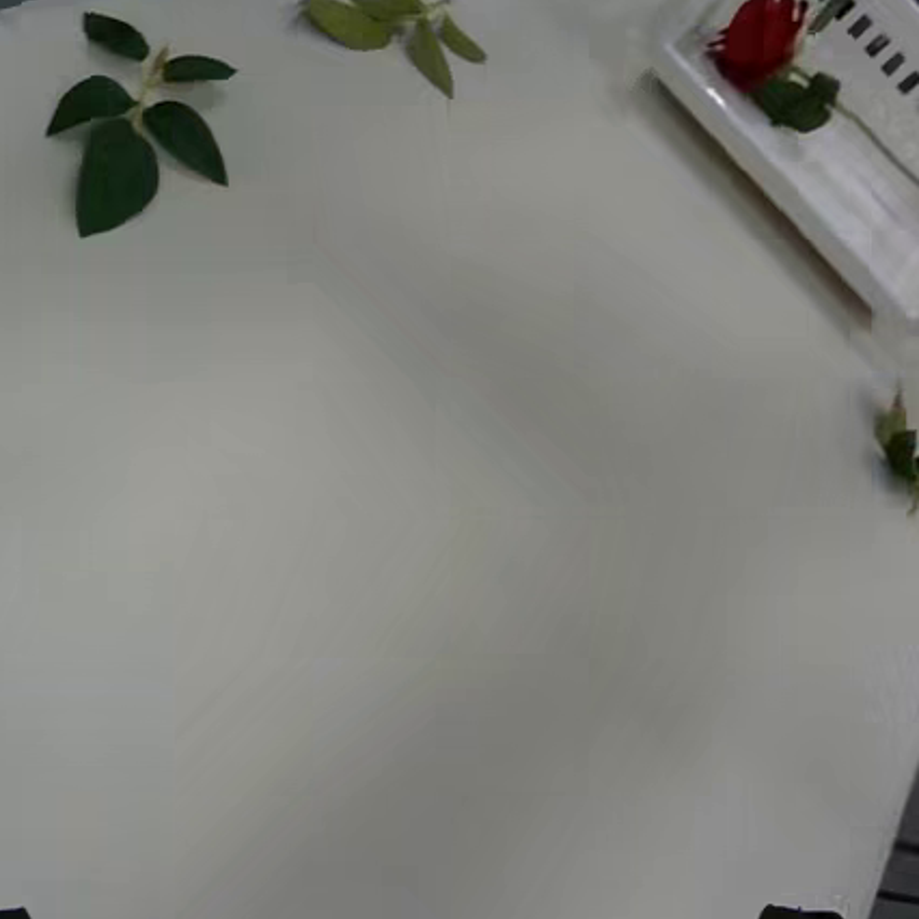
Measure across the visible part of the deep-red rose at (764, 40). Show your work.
True span ≈ 6.3 cm
Edges: (734, 17), (789, 59)
Span in the image = √((789 − 734)² + (59 − 17)²) = 69 px
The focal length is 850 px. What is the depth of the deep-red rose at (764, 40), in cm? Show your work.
Depth = focal length × true span ÷ span in the image = 850 × 6.3 ÷ 69 = 77.6 cm
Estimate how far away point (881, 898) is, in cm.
52.4
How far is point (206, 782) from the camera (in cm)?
36.3
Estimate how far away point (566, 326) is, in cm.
57.3
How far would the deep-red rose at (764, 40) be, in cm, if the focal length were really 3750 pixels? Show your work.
Depth = focal length × true span ÷ span in the image = 3750 × 6.3 ÷ 69 = 342.4 cm
